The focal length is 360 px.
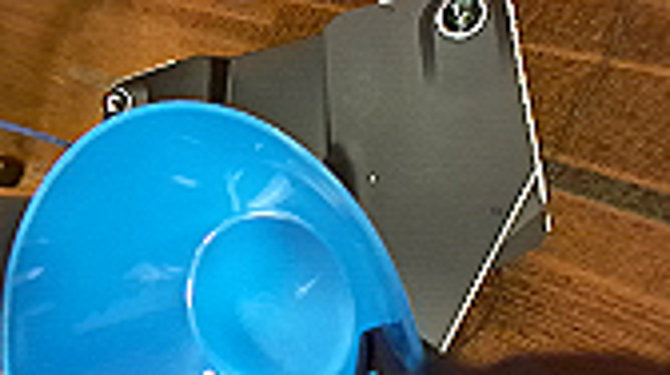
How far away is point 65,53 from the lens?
102.8cm

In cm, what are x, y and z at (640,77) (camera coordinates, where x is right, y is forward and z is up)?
(50.8, 59.7, 18.3)

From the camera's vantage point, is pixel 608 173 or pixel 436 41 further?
pixel 608 173

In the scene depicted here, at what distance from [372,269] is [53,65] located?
129.0 cm

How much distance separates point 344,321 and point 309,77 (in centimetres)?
42.7

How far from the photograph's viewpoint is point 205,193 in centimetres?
17.8

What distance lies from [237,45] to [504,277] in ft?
2.486

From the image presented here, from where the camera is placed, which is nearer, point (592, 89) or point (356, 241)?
point (356, 241)

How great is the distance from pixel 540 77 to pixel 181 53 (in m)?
0.808

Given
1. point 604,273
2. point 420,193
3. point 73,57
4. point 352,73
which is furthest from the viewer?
point 73,57

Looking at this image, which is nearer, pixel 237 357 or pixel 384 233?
pixel 237 357

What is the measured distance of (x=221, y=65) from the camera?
23.95 inches

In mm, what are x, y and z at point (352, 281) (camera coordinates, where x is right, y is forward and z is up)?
(8, 154, -40)

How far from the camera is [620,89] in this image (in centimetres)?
60.5

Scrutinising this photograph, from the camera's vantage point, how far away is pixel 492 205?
37.6 centimetres

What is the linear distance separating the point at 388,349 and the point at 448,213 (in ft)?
1.021

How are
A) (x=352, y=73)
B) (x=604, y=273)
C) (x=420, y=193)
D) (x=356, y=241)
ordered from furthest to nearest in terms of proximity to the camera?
(x=604, y=273) → (x=352, y=73) → (x=420, y=193) → (x=356, y=241)

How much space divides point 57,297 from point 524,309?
0.671 meters

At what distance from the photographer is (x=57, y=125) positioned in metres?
1.017

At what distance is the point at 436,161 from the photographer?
16.12 inches

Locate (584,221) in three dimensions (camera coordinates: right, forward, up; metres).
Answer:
(0.423, 0.608, -0.058)

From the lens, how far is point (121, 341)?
6.89 inches

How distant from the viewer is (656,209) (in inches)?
22.78
